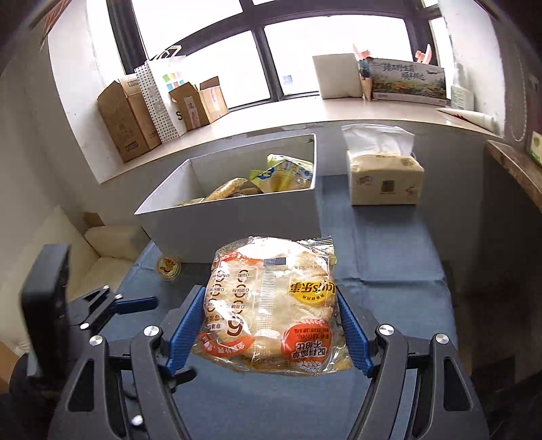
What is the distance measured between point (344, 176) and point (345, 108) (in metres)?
0.21

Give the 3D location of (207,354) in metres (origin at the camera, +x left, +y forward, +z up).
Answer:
(0.030, 0.090, -0.061)

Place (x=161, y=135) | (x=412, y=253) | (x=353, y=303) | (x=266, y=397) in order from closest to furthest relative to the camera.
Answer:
1. (x=353, y=303)
2. (x=266, y=397)
3. (x=412, y=253)
4. (x=161, y=135)

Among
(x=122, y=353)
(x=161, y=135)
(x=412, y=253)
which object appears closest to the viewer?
(x=122, y=353)

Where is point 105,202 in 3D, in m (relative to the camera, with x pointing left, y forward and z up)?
(0.800, 0.791, 0.159)

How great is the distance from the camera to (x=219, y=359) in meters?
0.09

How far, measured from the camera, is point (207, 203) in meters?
0.25

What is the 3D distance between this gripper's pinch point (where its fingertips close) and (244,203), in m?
0.14

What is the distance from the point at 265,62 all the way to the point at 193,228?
34.84 inches

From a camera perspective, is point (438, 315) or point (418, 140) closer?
point (438, 315)

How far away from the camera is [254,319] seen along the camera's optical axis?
0.308 ft

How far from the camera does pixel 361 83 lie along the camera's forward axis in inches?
20.22

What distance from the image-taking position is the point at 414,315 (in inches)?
7.35

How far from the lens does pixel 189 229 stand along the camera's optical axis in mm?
291

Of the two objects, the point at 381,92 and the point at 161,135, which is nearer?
the point at 381,92

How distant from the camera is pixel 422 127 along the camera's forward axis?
312mm

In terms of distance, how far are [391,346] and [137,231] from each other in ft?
3.19

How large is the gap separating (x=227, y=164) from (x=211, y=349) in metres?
0.40

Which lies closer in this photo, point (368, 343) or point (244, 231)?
point (368, 343)

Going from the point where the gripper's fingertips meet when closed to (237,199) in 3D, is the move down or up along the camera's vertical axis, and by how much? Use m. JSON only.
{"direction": "up", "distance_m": 0.077}

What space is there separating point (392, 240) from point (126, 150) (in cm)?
107.8

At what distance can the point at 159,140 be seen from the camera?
2.544 ft

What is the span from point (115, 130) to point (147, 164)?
43.1 centimetres

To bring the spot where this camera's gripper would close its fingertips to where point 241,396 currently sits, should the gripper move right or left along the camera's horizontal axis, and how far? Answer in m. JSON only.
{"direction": "left", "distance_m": 0.030}

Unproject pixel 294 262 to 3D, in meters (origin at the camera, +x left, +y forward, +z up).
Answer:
(-0.015, 0.112, -0.015)

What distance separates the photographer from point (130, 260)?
88.5 centimetres

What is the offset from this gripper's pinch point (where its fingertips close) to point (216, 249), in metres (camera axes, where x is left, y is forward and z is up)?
(0.078, 0.181, 0.013)
